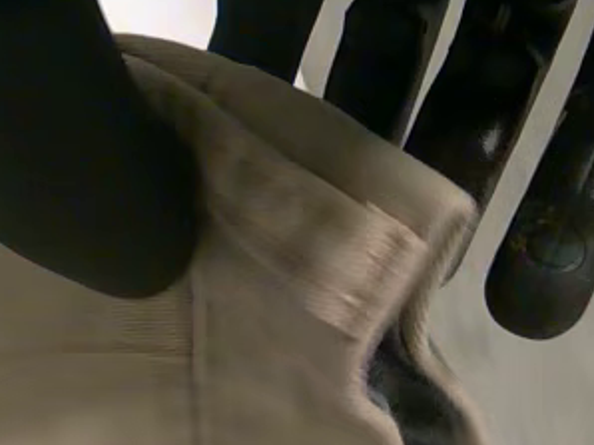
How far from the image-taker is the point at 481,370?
2.127 feet

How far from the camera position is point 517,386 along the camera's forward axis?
2.075 feet

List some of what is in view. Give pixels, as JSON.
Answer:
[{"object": "waistband", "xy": [303, 254]}]

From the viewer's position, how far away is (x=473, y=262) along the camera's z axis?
660 mm

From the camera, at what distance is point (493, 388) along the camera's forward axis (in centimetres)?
64.2
